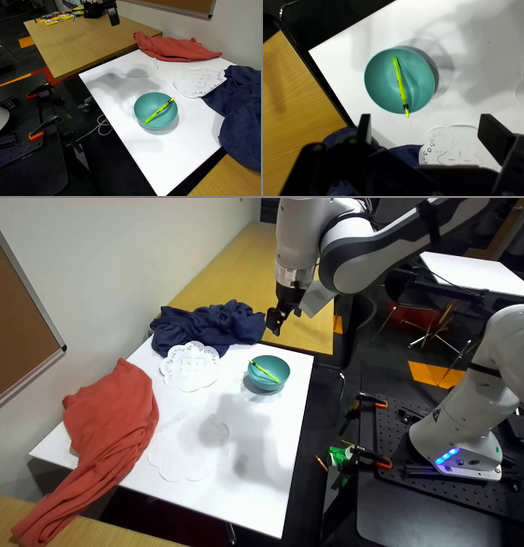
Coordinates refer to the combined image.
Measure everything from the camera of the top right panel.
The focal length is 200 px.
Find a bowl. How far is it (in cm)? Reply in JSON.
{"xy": [378, 81], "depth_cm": 54.0}
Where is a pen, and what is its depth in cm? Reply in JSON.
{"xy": [400, 83], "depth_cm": 51.2}
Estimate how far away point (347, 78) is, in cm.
57.6
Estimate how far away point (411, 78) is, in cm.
52.7
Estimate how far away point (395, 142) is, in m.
0.640
